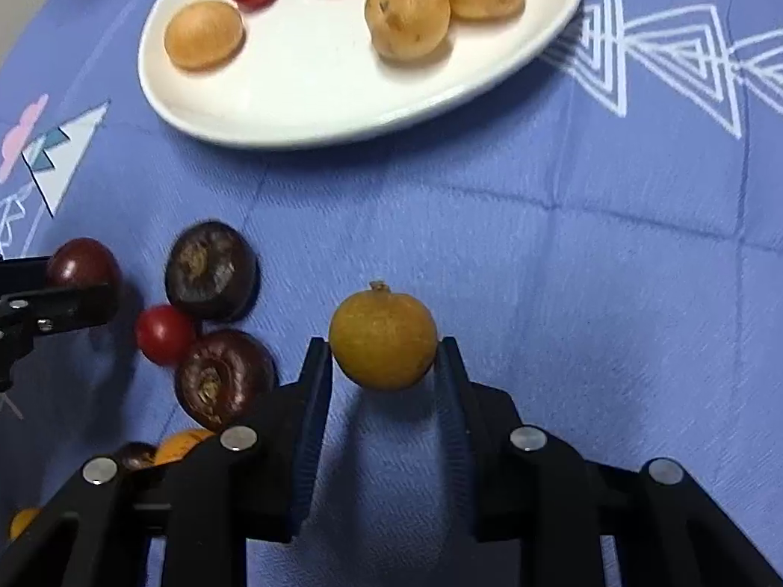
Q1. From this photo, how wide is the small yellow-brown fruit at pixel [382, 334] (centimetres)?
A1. 2.8

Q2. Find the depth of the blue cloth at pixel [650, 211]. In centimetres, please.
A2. 15.9

